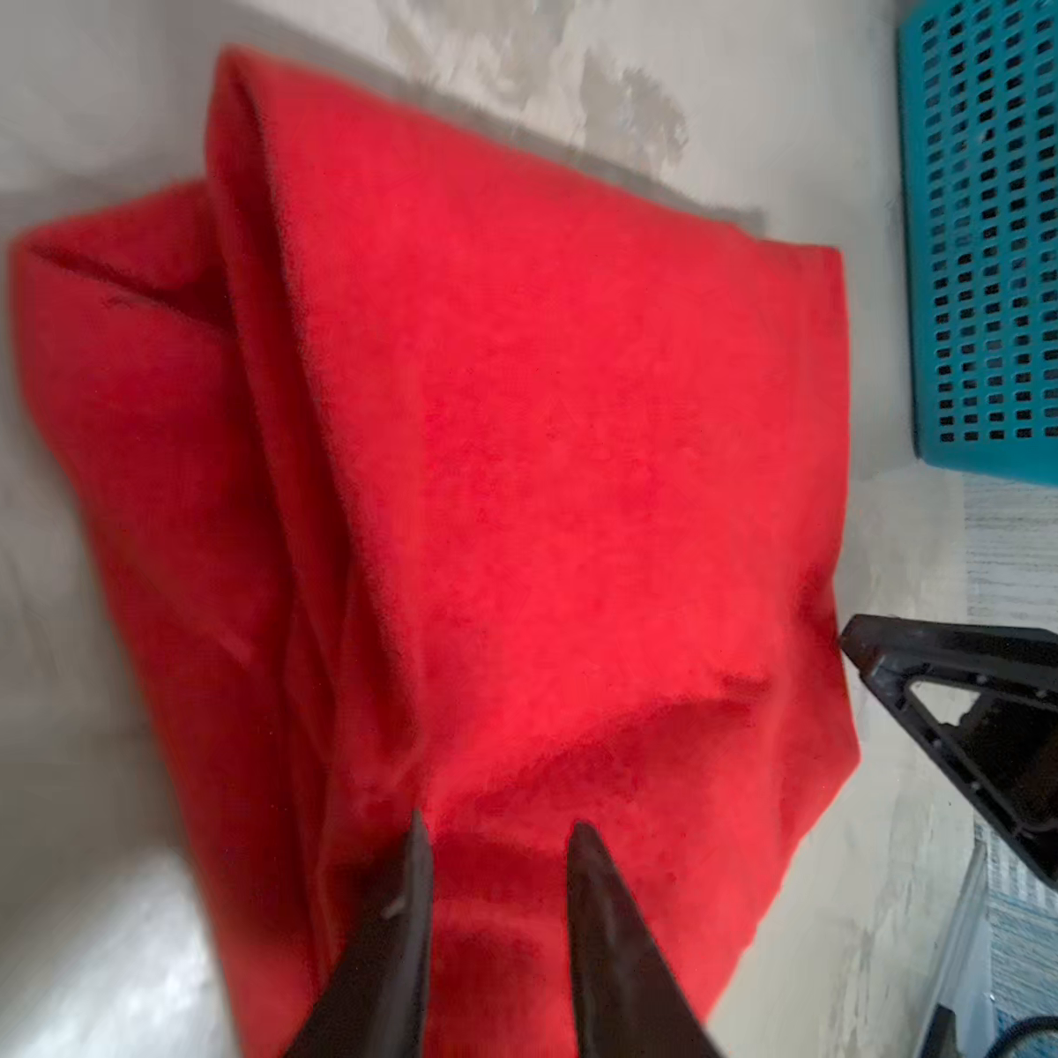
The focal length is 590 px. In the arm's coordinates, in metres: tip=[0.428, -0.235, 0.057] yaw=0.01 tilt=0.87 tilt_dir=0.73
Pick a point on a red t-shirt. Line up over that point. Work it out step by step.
Red t-shirt: pixel (510, 439)
Where the gripper would land: (427, 816)
Offset right in the picture ≈ 0.013 m
Offset up in the picture ≈ 0.064 m
Picture right, in the arm's axes = (cos(yaw), sin(yaw)) = (cos(0.01), sin(0.01)) = (1.000, 0.010)
Picture up, in the arm's axes = (-sin(yaw), cos(yaw)) = (-0.010, 1.000)
Move = offset right × picture right + offset up × picture up = 0.013 × (1.000, 0.010) + 0.064 × (-0.010, 1.000) = (0.012, 0.064) m
Target = tip + move = (0.428, -0.235) + (0.012, 0.064) = (0.440, -0.171) m
Length of the move = √(0.012² + 0.064²) = 0.065 m
Lined up already (within 0.02 m)? 0.065 ≥ 0.02, so no
